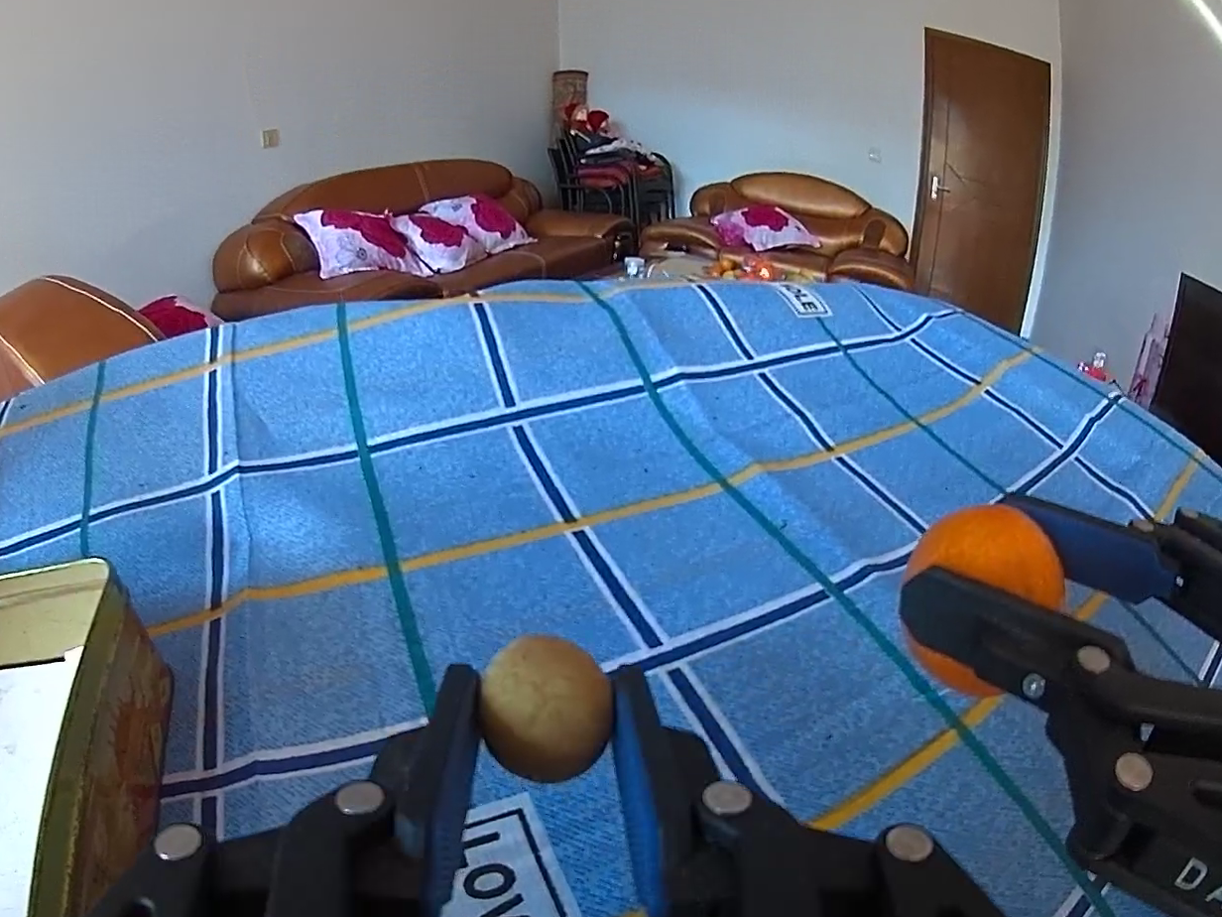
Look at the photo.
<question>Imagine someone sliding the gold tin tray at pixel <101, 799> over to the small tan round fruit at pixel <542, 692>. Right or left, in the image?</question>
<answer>right</answer>
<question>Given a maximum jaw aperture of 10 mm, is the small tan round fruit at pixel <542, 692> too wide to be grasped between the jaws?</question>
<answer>yes</answer>
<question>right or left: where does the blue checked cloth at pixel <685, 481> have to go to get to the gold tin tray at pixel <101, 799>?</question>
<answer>left</answer>
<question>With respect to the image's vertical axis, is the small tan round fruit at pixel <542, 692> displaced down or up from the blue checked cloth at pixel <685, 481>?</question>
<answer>down</answer>
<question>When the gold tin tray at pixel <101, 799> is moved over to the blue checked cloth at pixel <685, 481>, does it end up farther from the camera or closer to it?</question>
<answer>farther</answer>
